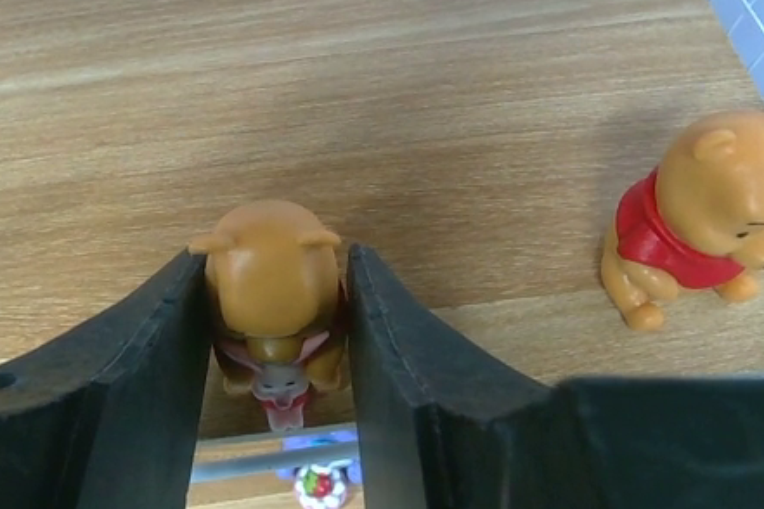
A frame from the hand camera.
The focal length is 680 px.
- left or right the small orange toy at 711,220: right
